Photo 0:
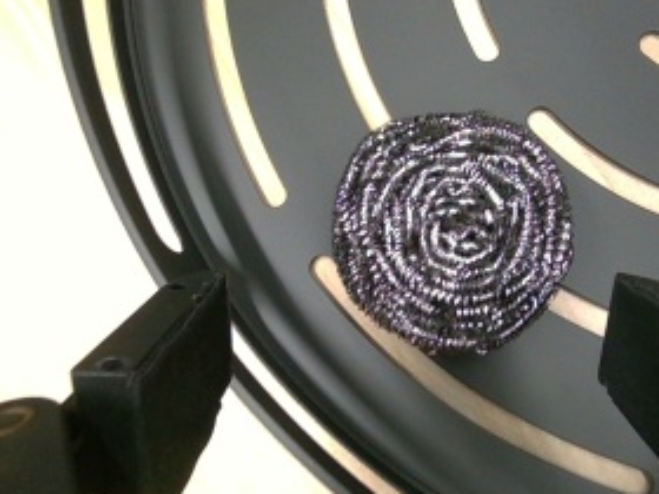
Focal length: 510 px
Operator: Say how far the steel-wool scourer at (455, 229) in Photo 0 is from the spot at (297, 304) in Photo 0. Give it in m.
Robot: Approximately 0.063 m.
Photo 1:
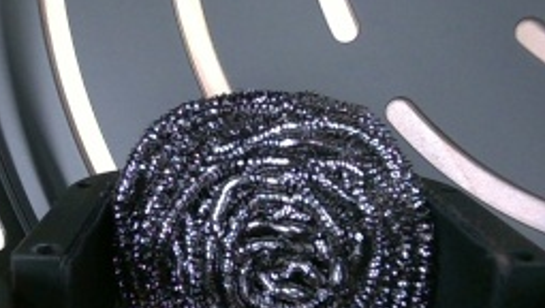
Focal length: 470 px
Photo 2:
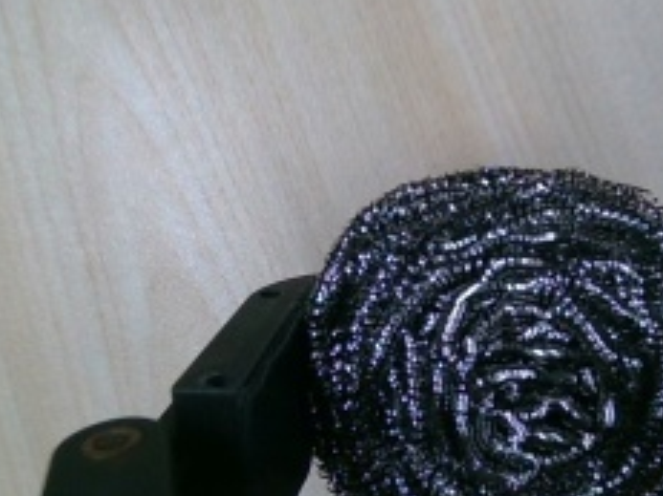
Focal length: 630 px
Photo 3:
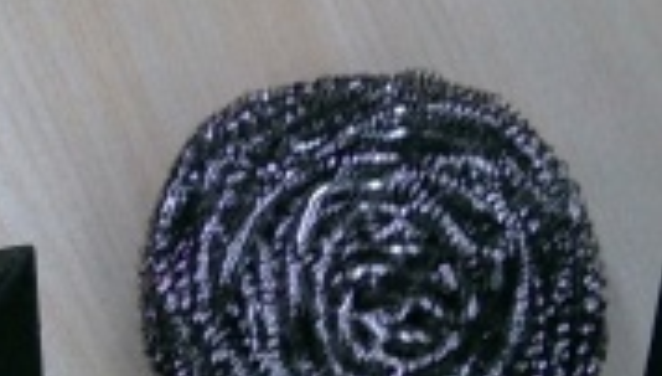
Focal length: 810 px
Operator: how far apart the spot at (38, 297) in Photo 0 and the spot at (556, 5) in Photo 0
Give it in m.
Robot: Approximately 0.195 m.
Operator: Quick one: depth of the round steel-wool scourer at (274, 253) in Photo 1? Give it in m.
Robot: Approximately 0.064 m.
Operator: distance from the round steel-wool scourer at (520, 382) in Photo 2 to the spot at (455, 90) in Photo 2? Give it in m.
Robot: Approximately 0.076 m.
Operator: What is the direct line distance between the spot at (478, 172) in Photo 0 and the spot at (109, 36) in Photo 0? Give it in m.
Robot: Approximately 0.138 m.
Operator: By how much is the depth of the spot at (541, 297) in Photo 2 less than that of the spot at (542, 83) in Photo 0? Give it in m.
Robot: 0.094 m.
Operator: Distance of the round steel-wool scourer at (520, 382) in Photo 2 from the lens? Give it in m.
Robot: Approximately 0.061 m.
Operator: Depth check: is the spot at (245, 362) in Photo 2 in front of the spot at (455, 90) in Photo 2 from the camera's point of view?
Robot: Yep.
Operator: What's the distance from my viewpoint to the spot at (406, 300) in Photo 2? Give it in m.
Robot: Approximately 0.067 m.
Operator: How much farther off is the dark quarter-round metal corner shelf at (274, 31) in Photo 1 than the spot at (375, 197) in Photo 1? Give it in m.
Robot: Approximately 0.071 m.
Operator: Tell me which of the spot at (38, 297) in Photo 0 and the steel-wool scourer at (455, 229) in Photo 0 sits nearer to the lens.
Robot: The steel-wool scourer at (455, 229) in Photo 0.
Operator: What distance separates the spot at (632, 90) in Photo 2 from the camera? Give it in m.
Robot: Approximately 0.115 m.
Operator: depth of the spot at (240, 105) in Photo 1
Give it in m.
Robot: Approximately 0.071 m.
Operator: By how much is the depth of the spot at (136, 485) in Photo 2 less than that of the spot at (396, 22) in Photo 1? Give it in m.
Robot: 0.078 m.
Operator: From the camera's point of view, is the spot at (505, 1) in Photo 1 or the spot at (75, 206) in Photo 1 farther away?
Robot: The spot at (505, 1) in Photo 1.
